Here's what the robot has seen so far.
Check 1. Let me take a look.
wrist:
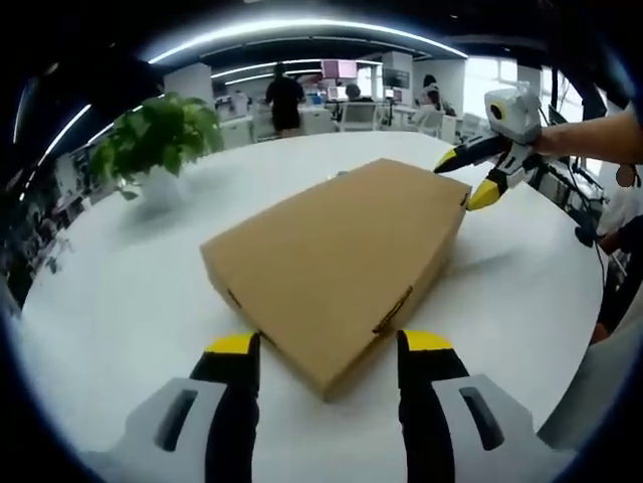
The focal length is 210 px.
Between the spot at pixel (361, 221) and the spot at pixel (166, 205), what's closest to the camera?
the spot at pixel (361, 221)
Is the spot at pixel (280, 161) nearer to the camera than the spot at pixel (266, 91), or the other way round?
the spot at pixel (280, 161)
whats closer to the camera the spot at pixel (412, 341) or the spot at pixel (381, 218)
the spot at pixel (412, 341)
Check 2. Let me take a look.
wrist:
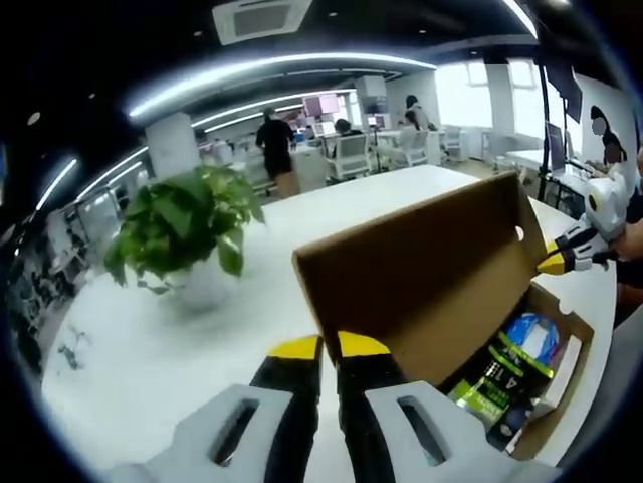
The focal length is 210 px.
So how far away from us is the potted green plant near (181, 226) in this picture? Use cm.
24.4 centimetres
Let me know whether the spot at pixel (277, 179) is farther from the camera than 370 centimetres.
no
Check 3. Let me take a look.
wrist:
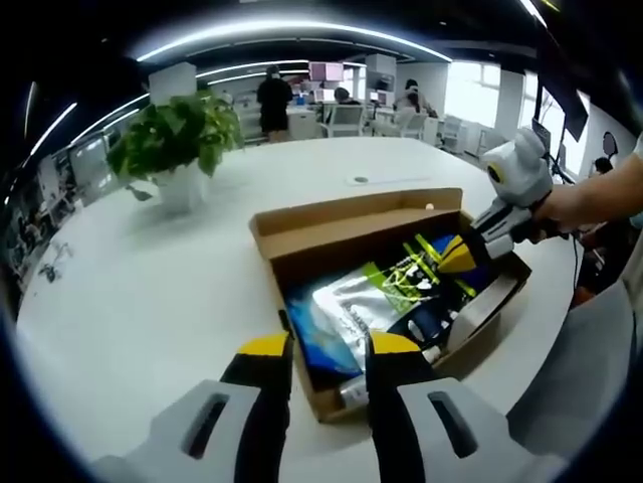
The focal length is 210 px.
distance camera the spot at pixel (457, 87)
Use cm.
358.5 centimetres
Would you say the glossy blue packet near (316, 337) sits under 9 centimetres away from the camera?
no
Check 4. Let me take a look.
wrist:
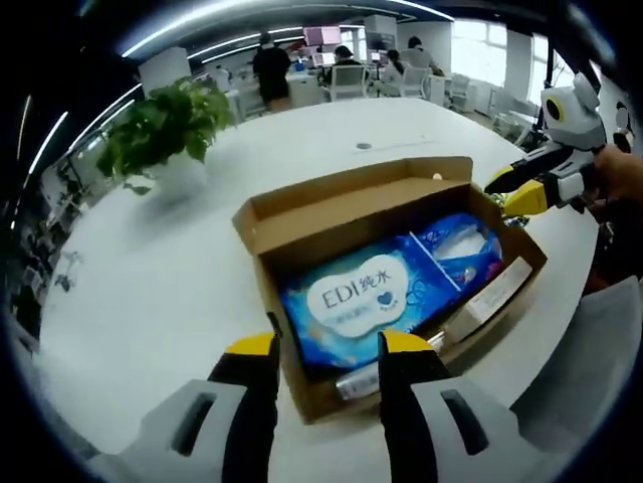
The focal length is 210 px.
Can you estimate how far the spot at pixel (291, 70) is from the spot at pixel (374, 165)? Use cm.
526.3 centimetres
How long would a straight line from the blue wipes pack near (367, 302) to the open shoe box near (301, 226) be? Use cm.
10.6 centimetres
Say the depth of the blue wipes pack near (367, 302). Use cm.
20.6 centimetres
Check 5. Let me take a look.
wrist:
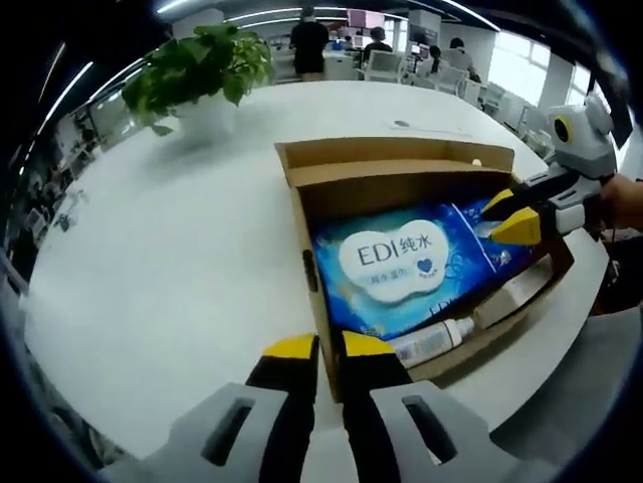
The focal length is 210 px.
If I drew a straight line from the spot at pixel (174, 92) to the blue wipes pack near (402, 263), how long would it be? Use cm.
47.0 centimetres
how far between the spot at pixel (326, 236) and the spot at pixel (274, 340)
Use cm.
11.0 centimetres
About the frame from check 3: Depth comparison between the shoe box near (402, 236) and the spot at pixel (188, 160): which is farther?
the spot at pixel (188, 160)
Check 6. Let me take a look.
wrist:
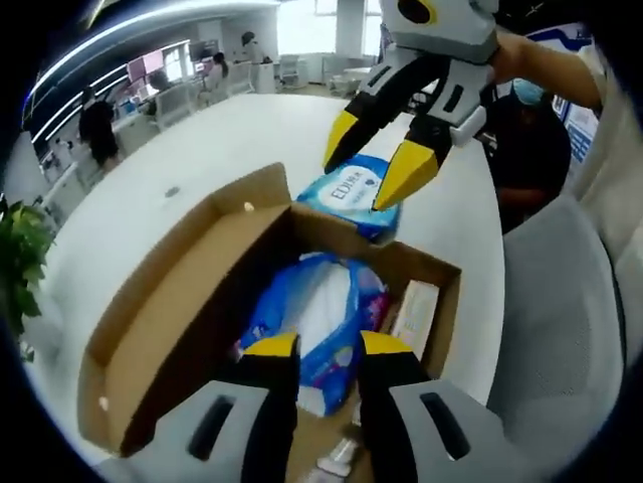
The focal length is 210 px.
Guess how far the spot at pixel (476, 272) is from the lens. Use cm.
23.8 centimetres
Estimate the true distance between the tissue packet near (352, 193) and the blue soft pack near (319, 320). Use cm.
16.8 centimetres
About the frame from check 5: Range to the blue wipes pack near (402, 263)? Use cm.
18.4 centimetres
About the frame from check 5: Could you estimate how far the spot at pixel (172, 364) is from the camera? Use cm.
14.8 centimetres
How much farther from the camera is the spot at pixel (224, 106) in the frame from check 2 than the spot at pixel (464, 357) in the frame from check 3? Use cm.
432.9 centimetres
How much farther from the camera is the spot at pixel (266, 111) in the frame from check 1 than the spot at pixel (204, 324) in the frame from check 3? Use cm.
232.2 centimetres
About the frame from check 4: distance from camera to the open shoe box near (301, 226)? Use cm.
23.0 centimetres
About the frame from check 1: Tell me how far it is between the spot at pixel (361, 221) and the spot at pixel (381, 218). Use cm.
2.0 centimetres
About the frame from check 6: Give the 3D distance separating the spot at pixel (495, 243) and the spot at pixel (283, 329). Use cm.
33.5 centimetres
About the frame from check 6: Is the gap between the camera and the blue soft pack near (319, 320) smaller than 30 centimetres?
yes
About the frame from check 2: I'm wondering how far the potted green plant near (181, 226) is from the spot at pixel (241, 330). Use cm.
21.8 centimetres
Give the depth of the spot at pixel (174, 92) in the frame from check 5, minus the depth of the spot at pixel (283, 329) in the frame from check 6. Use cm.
10.0 centimetres
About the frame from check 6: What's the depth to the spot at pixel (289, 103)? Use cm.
67.7 centimetres
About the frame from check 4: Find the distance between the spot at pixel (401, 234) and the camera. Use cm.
24.3 centimetres
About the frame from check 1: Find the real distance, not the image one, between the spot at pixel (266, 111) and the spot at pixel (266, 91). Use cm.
41.9 centimetres
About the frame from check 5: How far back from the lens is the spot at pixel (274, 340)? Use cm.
17.7 centimetres
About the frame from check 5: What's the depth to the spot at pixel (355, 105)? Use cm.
54.6 centimetres
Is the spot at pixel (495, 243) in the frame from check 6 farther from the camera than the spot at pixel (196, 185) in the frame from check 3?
no
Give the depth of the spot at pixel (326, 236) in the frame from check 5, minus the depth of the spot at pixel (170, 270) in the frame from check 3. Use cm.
-9.5 centimetres
